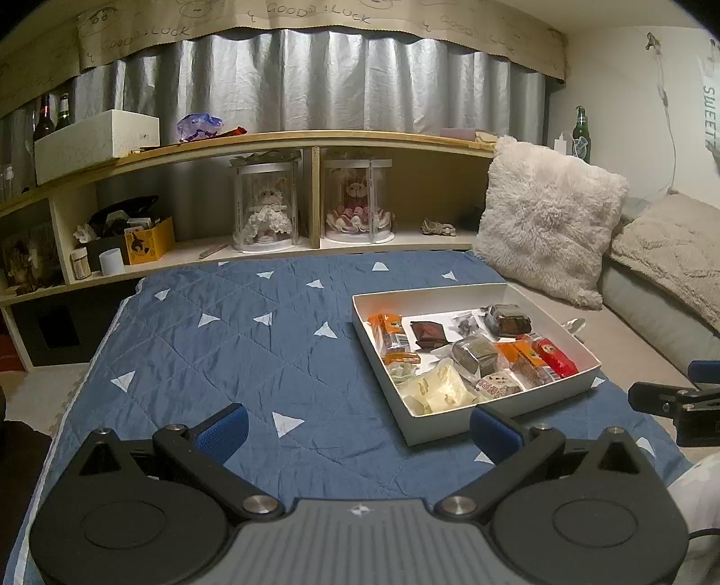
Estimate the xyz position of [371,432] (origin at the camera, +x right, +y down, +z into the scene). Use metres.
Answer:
(0.014, 0.118, 0.368)

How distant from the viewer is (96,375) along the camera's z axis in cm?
37.9

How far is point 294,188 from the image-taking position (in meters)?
0.762

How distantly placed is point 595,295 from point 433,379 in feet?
1.879

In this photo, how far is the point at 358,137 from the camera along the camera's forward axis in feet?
2.208

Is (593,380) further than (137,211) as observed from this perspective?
No

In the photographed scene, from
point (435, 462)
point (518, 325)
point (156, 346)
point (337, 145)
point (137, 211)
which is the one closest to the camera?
point (435, 462)

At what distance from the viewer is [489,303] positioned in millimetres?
622

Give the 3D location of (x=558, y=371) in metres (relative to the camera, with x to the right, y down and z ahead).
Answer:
(0.288, 0.063, 0.422)

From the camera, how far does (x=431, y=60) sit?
837 millimetres

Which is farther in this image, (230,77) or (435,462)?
(230,77)

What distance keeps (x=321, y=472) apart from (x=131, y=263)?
2.542 ft

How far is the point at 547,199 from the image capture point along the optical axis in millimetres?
643

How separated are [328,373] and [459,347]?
183mm

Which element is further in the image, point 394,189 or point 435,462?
point 394,189

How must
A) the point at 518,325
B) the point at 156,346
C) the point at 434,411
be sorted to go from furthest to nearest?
the point at 518,325
the point at 156,346
the point at 434,411

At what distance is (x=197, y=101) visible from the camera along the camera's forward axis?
76.1cm

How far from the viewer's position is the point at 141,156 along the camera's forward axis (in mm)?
563

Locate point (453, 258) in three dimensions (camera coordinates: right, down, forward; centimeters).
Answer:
(23.2, -17.1, 79.1)

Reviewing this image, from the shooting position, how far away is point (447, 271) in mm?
732

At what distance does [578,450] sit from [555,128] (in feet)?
5.039

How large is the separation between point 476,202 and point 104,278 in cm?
119.1

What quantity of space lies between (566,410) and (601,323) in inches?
15.44
